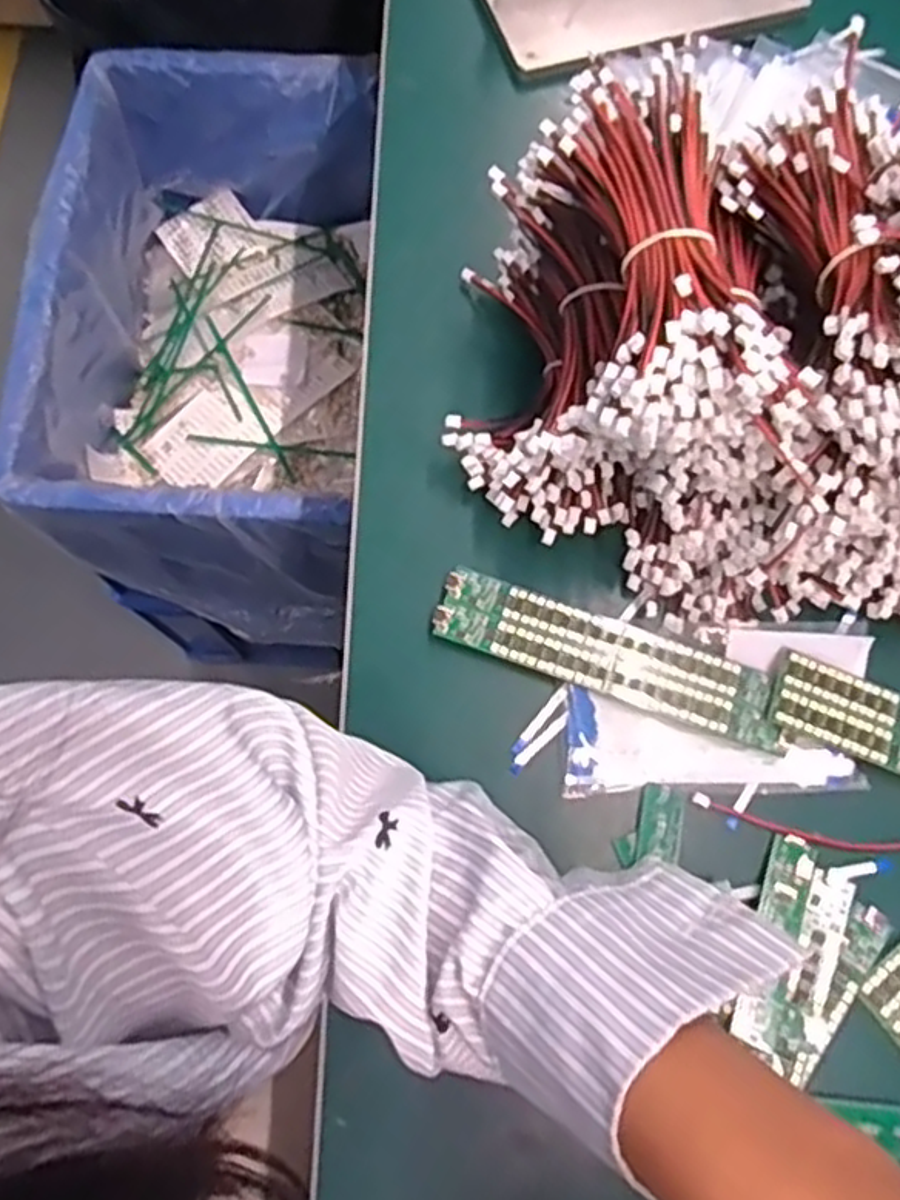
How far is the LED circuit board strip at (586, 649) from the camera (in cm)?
42.2
